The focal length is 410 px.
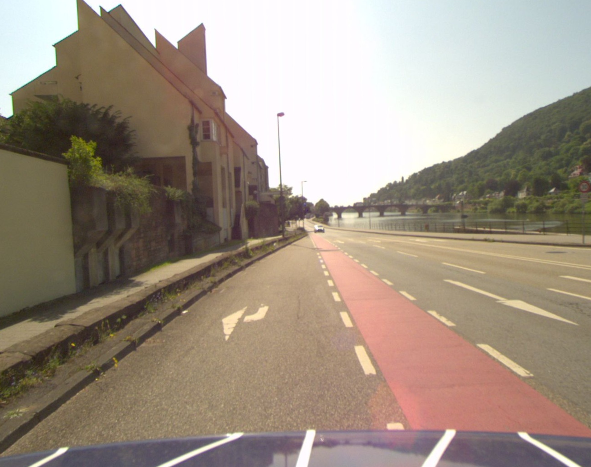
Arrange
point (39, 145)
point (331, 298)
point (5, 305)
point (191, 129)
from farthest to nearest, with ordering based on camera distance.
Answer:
point (191, 129)
point (39, 145)
point (331, 298)
point (5, 305)

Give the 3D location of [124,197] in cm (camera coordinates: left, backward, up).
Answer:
(447, -1105, 96)

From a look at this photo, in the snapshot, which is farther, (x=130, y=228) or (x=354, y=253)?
(x=354, y=253)

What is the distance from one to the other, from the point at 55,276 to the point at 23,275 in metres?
1.11

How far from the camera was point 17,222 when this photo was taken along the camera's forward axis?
749 cm

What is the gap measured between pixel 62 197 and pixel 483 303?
357 inches

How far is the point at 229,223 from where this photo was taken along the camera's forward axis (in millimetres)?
32692

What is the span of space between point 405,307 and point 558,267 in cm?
844

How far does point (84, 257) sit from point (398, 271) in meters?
9.13

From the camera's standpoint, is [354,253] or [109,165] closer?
[354,253]

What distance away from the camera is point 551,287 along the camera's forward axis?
31.9ft

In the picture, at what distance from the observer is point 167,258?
1788 centimetres

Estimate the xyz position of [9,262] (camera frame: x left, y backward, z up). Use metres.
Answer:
(4.84, -7.23, -0.48)

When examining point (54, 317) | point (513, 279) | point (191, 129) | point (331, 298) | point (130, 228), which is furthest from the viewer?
point (191, 129)

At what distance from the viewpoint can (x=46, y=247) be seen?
841 cm

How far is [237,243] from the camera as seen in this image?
96.3 ft

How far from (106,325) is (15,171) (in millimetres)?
3661

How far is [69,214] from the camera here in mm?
9297

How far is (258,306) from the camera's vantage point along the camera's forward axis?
855cm

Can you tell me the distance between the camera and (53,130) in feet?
70.4

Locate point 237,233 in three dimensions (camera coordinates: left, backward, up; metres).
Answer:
(4.91, -35.82, 0.02)

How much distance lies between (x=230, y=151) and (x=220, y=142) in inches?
188

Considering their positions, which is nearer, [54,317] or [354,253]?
[54,317]
